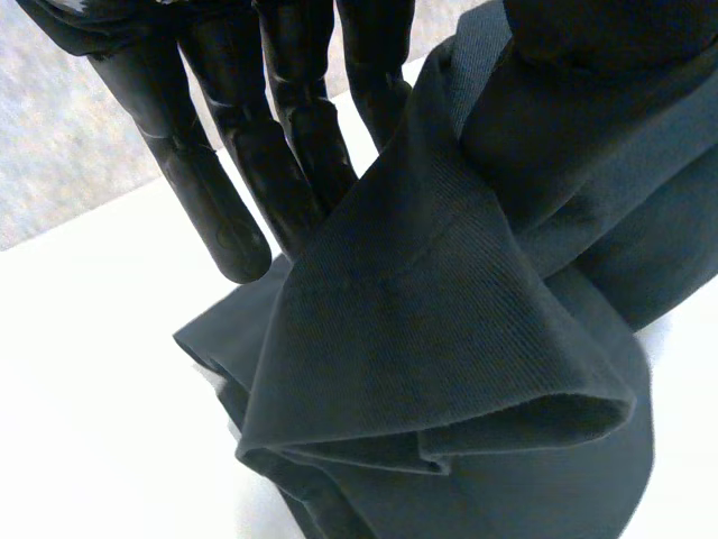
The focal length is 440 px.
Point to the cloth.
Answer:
(449, 338)

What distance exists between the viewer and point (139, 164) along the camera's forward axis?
2.271 ft

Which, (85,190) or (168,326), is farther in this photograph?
(85,190)

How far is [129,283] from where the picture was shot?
502mm

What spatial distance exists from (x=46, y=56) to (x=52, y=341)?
39.4 centimetres

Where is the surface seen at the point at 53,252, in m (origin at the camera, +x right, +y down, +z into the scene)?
(-0.422, -0.029, 0.600)

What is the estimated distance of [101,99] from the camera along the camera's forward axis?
629 millimetres

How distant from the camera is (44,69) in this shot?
58.2 cm

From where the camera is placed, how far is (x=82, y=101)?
0.618 meters

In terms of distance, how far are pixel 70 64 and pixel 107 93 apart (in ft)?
0.174

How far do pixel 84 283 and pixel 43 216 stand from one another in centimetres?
21.3

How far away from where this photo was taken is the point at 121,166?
67.9 centimetres

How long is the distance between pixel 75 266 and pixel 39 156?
18.9 cm

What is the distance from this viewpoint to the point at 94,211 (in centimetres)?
67.4

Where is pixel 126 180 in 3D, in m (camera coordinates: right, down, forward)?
(-0.369, -0.147, 0.690)

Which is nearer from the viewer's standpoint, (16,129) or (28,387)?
(28,387)

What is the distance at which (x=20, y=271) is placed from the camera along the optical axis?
578 millimetres
